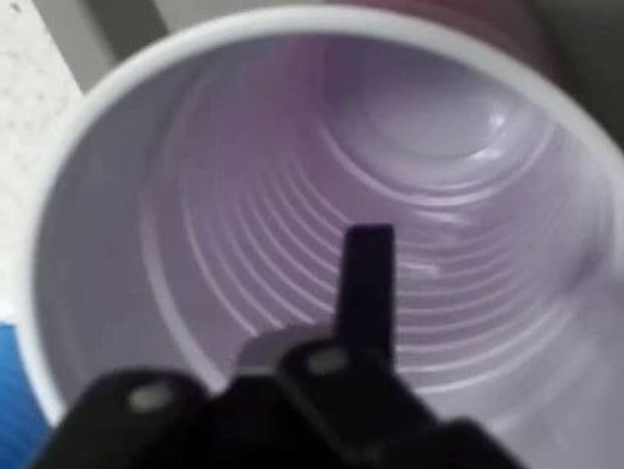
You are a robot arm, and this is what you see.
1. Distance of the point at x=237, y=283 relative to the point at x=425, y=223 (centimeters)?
5.7 centimeters
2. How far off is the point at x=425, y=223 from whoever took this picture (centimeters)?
24.5 centimeters
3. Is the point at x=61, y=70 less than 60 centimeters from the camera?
Yes
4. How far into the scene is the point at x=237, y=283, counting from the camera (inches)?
8.0 inches
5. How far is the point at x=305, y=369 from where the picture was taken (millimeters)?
122 millimeters
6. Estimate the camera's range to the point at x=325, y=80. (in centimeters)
24.7 centimeters
